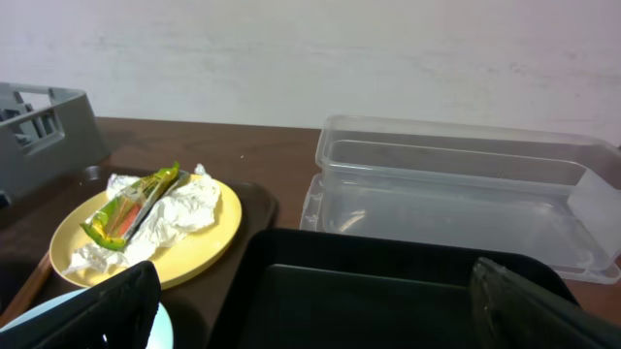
The forward distance from the fingertips along the gripper's axis to the yellow plate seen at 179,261 is 17.4 centimetres.
The left/right gap between the gripper fingers and the yellow plate measures 12.8 centimetres left.
The black tray seen at 331,290 is positioned to the gripper's right.
